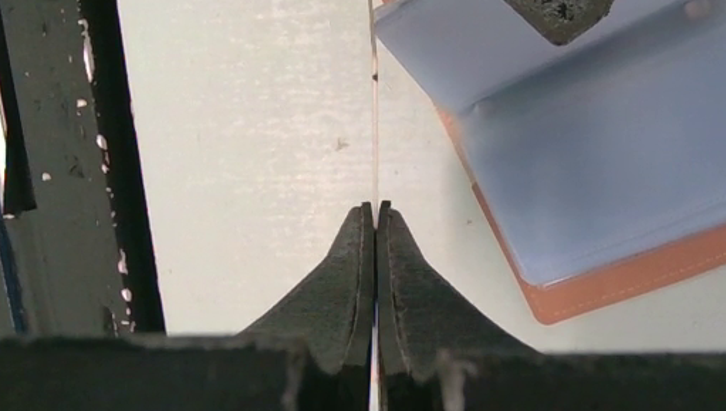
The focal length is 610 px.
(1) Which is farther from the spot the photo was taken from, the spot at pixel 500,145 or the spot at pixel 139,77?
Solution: spot at pixel 139,77
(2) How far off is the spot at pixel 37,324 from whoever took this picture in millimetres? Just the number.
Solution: 288
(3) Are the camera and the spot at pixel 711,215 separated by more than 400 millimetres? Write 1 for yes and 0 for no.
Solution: 0
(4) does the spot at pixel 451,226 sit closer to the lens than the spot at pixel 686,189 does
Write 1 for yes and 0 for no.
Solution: 0
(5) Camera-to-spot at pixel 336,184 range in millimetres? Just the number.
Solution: 233
